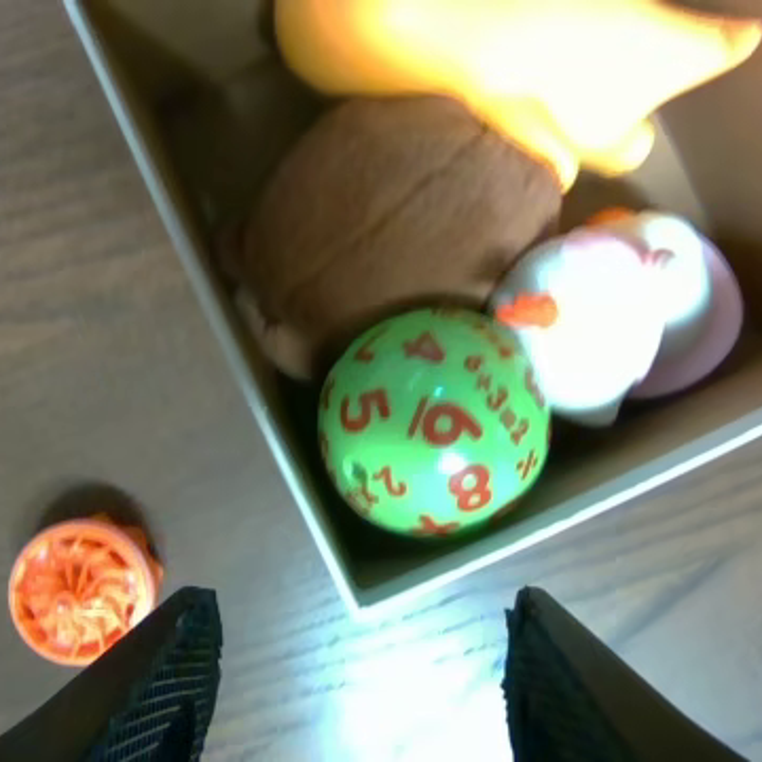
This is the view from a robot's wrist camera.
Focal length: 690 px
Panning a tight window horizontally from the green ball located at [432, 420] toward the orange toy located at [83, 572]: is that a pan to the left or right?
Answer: left
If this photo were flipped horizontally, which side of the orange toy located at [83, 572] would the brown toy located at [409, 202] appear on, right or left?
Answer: left
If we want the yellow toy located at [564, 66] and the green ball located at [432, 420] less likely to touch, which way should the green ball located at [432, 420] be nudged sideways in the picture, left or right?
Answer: left
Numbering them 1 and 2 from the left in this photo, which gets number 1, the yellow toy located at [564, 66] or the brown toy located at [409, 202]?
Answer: the brown toy
